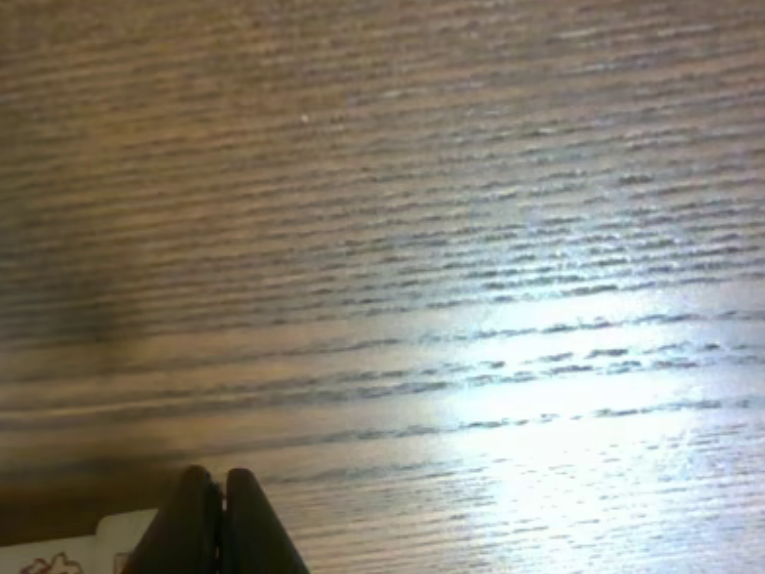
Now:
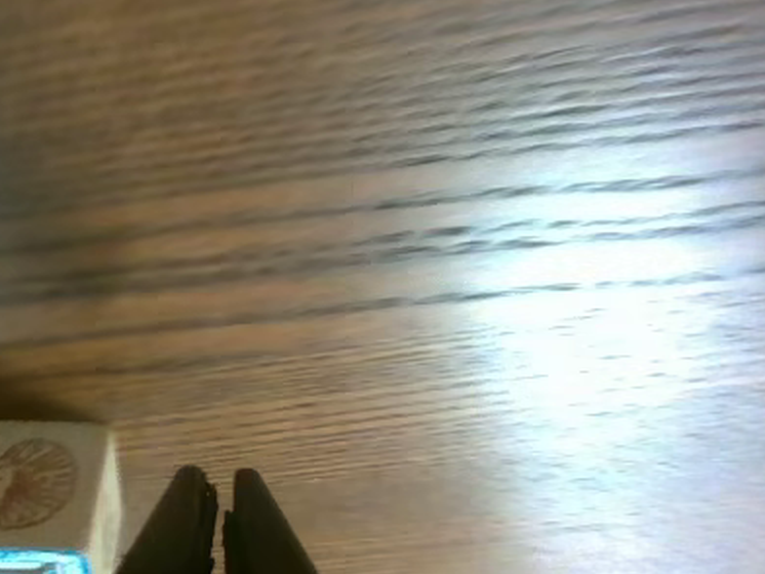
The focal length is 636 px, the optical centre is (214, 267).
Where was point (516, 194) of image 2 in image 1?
[660, 321]
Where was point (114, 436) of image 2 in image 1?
hidden
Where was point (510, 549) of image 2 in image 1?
out of view
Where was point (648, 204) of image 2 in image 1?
out of view
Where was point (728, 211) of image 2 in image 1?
out of view
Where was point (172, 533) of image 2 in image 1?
on the gripper
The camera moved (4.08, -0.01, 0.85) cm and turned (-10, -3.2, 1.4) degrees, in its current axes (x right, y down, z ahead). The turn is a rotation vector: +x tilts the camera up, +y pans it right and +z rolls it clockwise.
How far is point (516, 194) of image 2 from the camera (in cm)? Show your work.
Match in image 1: (660, 321)
Lens distortion: small
With the camera's turn undone = (660, 321) rotated by (10, 3.2, -1.4) degrees = (716, 198)
Shift in x = 716 - 516 = 200 px
Pixels from centre = 716 - 214 = 502 px
Depth = (focal length × move right - pixels from centre × move ahead) / shift = (636 × 4.08 - 502 × 0.85) / 200 = (2594.88 - 426.7) / 200 = 2168.18 / 200 = 10.8 cm
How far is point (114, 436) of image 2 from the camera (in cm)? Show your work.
Match in image 1: hidden, so can't triangulate
Estimated depth ≈ 13.7 cm
